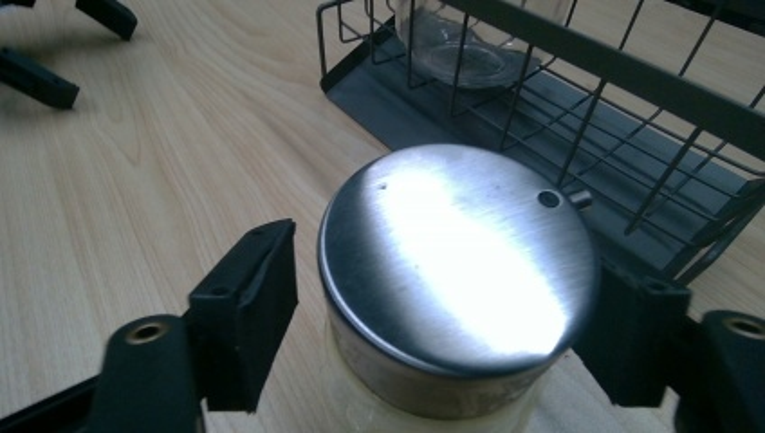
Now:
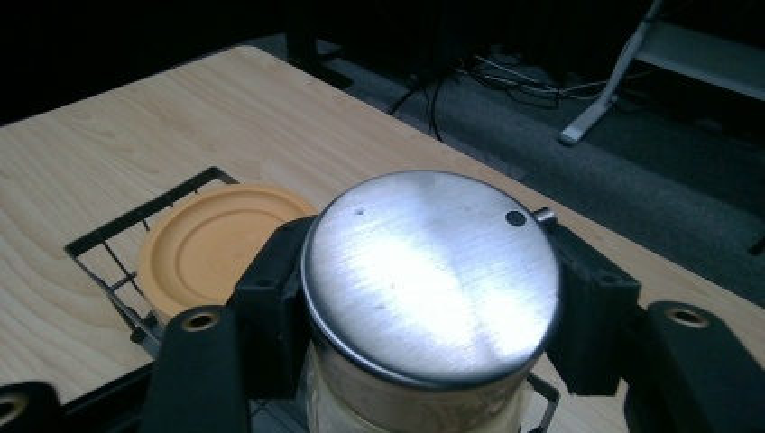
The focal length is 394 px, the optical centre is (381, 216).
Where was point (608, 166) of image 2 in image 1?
out of view
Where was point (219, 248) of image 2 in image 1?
out of view
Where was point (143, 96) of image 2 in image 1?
out of view
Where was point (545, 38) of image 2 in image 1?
out of view
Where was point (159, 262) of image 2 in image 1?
out of view
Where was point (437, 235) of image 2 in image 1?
moved
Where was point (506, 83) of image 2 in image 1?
hidden
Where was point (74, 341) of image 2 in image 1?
[268, 87]
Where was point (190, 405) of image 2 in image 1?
on the gripper
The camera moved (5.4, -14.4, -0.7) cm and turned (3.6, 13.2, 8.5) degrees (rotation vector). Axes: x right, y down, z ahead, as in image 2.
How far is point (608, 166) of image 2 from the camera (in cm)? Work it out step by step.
Match in image 1: out of view, so can't triangulate
Depth ≈ 148.9 cm
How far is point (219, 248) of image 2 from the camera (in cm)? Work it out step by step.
Match in image 1: out of view, so can't triangulate
Depth ≈ 17.6 cm
